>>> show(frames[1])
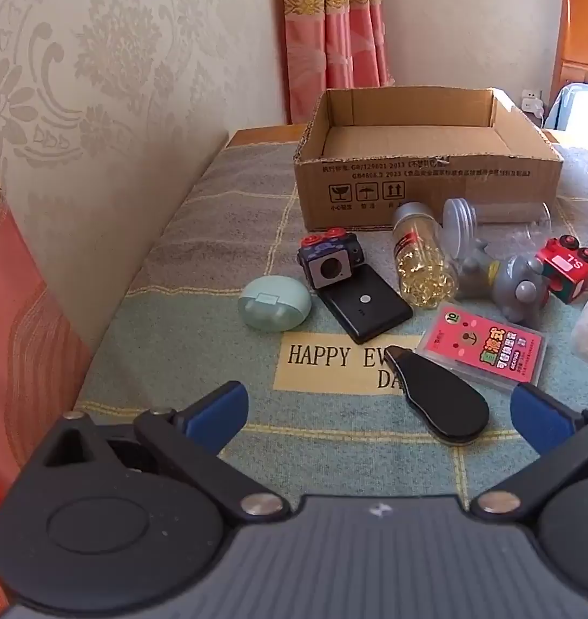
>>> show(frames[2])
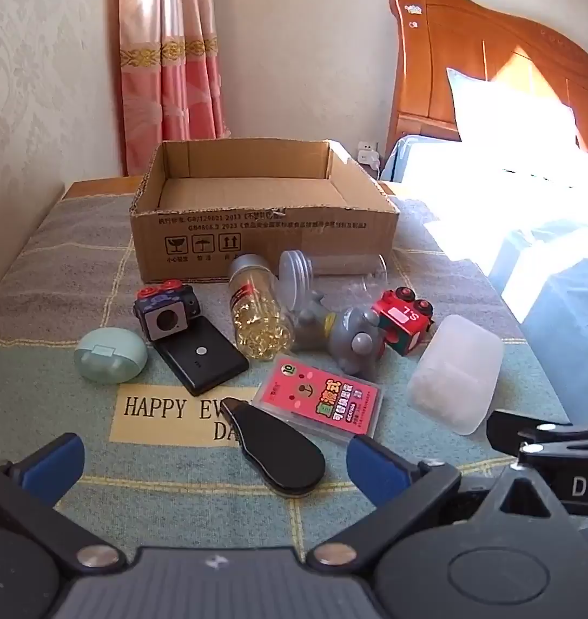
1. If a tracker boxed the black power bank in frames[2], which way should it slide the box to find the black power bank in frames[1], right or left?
Right
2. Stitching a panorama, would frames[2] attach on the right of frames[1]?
Yes
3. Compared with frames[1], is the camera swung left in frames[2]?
No
